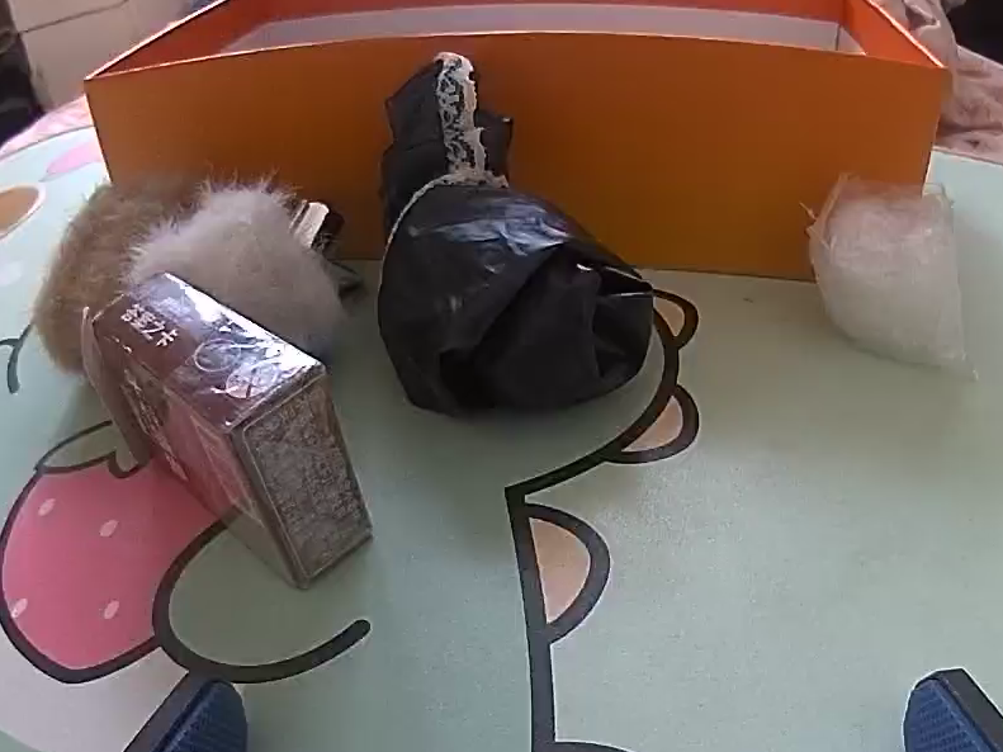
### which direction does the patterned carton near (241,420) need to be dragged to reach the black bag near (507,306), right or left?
right

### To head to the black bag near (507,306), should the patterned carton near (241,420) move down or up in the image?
up

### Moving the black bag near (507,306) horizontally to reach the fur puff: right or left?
left

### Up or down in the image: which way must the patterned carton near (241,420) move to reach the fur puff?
up

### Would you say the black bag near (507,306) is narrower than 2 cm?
No.

